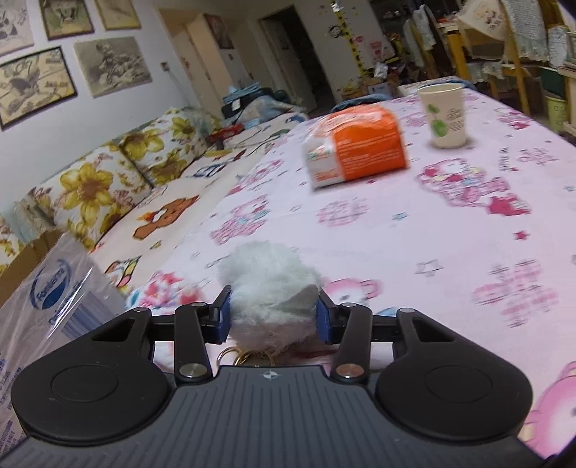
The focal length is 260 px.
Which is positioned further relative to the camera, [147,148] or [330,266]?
[147,148]

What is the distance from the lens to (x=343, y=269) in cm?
21.1

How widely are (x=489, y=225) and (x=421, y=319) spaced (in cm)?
16.4

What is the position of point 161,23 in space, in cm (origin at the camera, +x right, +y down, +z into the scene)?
(-87.4, -163.9, 149.4)

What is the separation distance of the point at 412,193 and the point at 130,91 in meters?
1.61

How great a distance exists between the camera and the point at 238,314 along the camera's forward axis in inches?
4.53

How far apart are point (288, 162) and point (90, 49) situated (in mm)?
1453

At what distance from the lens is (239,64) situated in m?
2.56

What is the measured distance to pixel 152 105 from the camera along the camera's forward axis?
1.42 metres

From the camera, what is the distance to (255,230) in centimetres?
33.3

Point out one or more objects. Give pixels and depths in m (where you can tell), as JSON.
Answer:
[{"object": "clear printed plastic bag", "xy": [54, 288]}, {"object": "pink cartoon tablecloth", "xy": [414, 234], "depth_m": 0.206}, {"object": "orange tissue pack", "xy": [360, 148], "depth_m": 0.305}, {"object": "paper cup", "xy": [445, 115], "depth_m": 0.274}, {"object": "white fluffy ball", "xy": [272, 292], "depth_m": 0.117}]

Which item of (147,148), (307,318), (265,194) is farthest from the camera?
(147,148)

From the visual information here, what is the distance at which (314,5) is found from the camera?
258.5 centimetres

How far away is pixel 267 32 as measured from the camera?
3.13m

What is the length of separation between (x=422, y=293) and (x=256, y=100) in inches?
65.91

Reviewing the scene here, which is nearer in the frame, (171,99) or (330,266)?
(330,266)

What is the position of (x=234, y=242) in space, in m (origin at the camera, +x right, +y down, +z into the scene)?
(-0.046, 0.014, 0.328)

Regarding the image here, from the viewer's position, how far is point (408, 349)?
0.200ft
